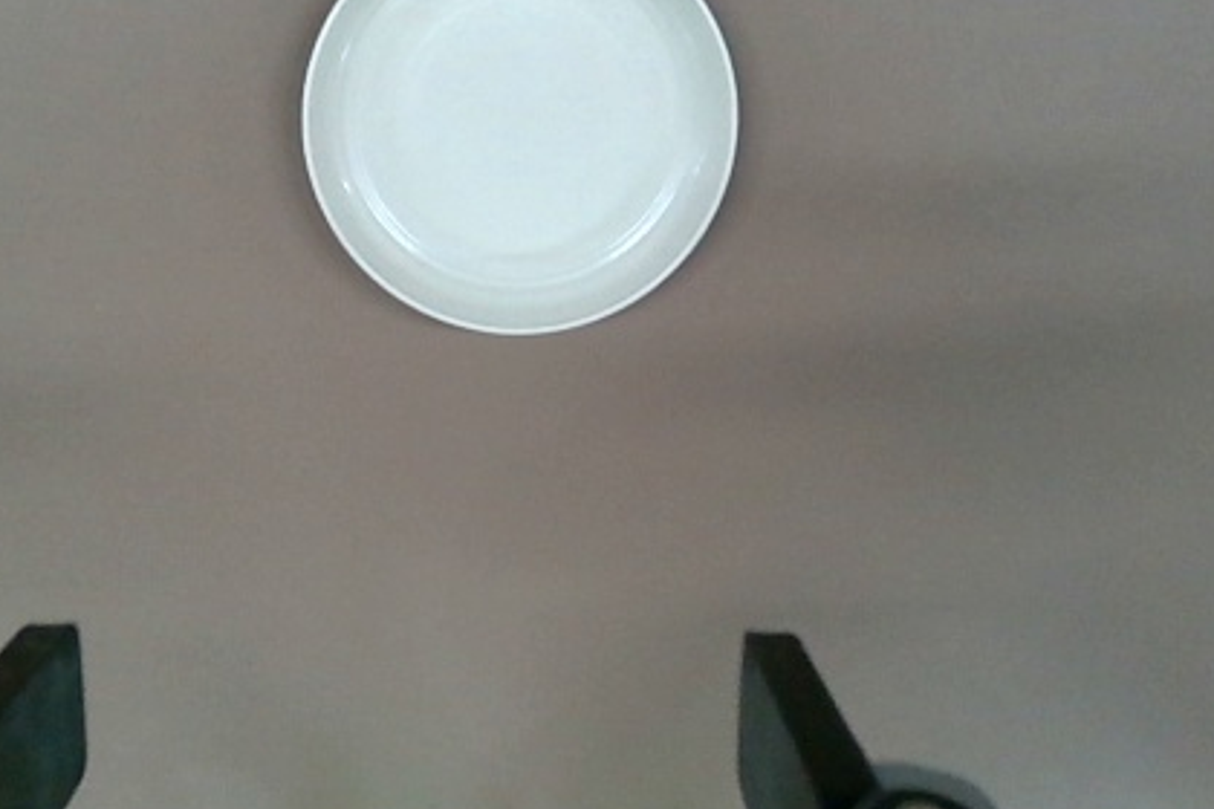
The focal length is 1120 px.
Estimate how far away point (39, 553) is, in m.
0.60
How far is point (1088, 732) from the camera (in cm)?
63.0
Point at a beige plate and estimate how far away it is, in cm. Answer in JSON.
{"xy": [524, 122], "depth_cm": 53.0}
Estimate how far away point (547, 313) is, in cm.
54.4
